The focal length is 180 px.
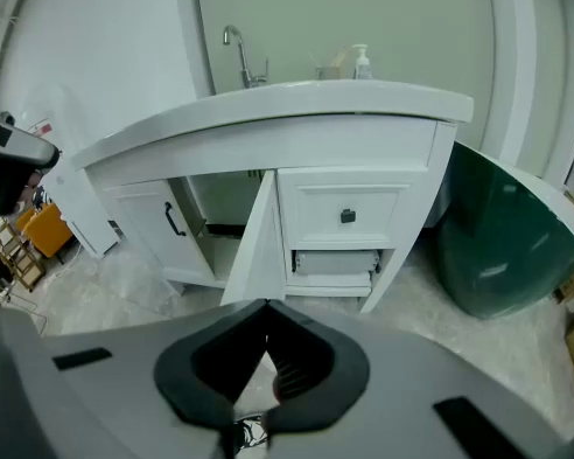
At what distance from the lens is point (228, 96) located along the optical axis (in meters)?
0.23

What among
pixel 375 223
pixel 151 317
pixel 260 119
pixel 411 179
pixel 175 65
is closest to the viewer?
pixel 260 119

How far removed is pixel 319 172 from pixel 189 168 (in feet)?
0.90

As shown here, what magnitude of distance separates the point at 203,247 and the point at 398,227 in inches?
30.81

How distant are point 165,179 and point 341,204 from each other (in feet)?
1.38

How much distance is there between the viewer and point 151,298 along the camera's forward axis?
2.648 feet

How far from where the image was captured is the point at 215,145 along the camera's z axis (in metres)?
0.30

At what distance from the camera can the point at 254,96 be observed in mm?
227

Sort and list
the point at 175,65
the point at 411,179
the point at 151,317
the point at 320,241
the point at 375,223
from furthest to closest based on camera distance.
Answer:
1. the point at 151,317
2. the point at 175,65
3. the point at 320,241
4. the point at 375,223
5. the point at 411,179

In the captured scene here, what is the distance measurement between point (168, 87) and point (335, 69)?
0.72 m

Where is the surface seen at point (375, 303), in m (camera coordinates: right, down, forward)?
(0.364, 0.304, 0.673)

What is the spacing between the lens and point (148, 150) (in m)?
0.30

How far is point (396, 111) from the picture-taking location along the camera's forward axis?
0.752 ft

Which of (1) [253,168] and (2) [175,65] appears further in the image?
(2) [175,65]

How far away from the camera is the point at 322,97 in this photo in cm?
22.6

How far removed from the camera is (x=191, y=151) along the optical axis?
1.006 ft

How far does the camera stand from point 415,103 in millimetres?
216

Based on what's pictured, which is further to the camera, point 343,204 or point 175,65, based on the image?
point 175,65

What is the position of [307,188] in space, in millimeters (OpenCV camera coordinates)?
(40, -79, 335)

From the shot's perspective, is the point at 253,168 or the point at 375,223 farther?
the point at 375,223

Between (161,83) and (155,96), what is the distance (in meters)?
0.07

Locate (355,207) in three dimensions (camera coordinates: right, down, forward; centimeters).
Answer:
(14.4, -4.5, 35.9)

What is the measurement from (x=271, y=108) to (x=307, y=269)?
47.9cm
